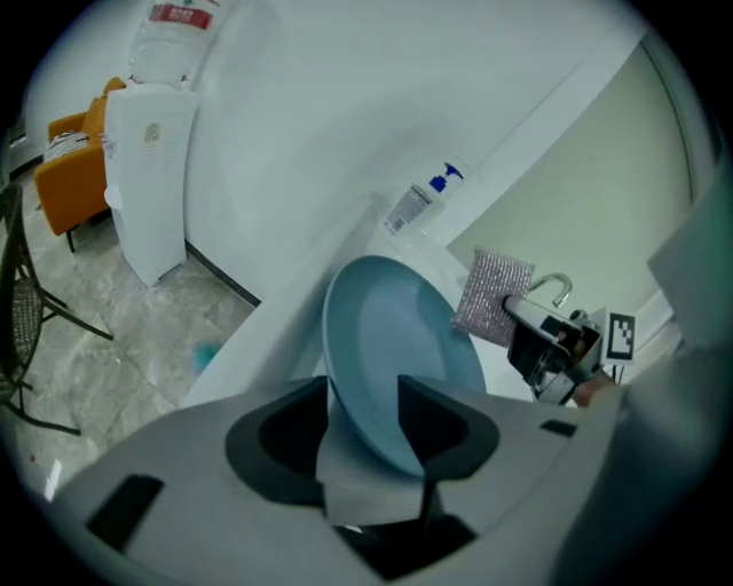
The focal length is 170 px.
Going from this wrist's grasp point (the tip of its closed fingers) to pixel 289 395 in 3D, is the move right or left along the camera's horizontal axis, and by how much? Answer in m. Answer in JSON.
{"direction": "left", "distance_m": 0.042}

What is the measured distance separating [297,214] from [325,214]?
0.324ft

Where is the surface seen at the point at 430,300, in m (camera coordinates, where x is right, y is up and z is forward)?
(0.099, -0.012, 0.258)

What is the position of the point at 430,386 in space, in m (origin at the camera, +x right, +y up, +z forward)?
(0.032, -0.047, 0.077)

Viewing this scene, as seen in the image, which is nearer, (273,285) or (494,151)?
(494,151)

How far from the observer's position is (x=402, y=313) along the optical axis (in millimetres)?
229

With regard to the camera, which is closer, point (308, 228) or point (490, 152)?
point (490, 152)

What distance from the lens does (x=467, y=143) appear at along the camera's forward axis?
0.945 ft

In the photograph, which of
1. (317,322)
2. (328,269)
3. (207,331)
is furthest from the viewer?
(207,331)

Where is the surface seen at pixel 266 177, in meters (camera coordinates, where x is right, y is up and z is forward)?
(-0.307, 0.355, 0.433)

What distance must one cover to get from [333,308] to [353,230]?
15.1 cm

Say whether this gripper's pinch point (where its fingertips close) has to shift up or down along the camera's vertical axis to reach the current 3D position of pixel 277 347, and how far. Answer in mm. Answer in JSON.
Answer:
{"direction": "up", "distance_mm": 20}

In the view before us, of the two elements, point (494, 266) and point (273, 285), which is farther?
point (273, 285)

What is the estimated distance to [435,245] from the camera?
446 mm

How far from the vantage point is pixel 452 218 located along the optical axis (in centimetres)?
40.1

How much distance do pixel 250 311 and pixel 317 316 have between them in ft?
2.885

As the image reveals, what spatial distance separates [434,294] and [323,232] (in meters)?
0.391

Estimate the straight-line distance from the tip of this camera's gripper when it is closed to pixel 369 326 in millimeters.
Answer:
75

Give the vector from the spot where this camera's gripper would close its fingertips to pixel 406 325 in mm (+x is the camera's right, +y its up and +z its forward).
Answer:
(45, 9, 115)

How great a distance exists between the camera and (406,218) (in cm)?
32.7

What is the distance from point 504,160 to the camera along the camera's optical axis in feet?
0.927

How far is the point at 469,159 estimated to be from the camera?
309 millimetres

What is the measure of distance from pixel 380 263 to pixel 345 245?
0.165ft

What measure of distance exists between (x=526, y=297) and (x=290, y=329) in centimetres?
27.6

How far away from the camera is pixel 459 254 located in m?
0.595

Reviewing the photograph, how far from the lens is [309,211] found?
476mm

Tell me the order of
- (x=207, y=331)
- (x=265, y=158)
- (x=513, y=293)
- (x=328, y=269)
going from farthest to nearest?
1. (x=207, y=331)
2. (x=265, y=158)
3. (x=513, y=293)
4. (x=328, y=269)
